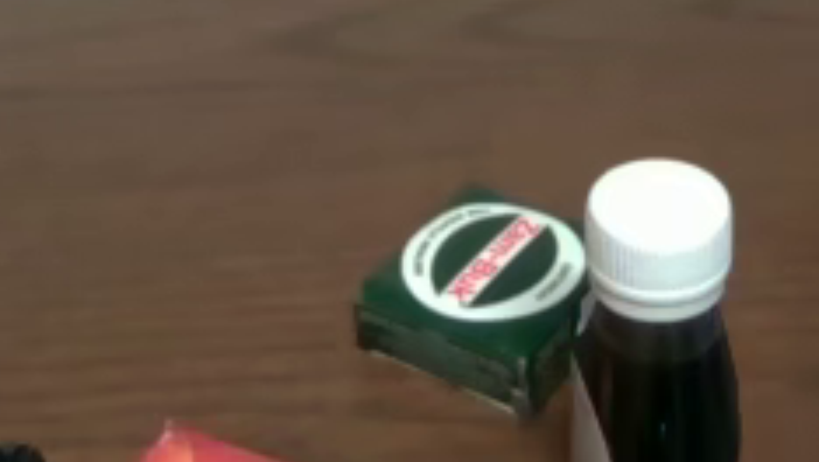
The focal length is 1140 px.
Is the white cap @ (x=656, y=218) under 0.01 m across?
1: Yes
2: No
-> 2
For the small green box @ (x=470, y=302) to end up at the white cap @ (x=656, y=218), does it shift right or left?
1: left
2: right
-> 2
Which way, left or right, should the bottle be dragged across the image to reach the small green box @ (x=470, y=302)?
1: right
2: left
-> 2
To get the white cap @ (x=656, y=218) to the bottle, which way does it have to go in the frame: down or up?
1: down
2: up
-> 1
